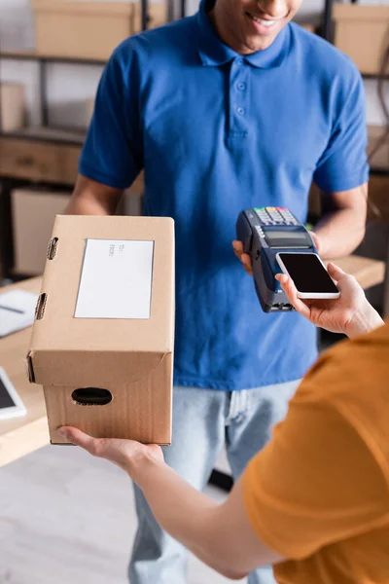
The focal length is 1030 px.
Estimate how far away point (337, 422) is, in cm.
106.9
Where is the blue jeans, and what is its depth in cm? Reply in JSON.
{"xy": [199, 460], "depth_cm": 183.2}
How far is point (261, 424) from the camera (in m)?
1.83
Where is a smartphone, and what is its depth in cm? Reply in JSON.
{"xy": [307, 274], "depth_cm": 153.0}
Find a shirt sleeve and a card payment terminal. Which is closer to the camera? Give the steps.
Shirt sleeve: pixel (115, 127), depth ~ 177.7 cm
Card payment terminal: pixel (266, 246), depth ~ 158.4 cm
Compare the depths: 158.4 < 177.7
Closer to the camera: card payment terminal
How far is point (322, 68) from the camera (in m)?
1.75
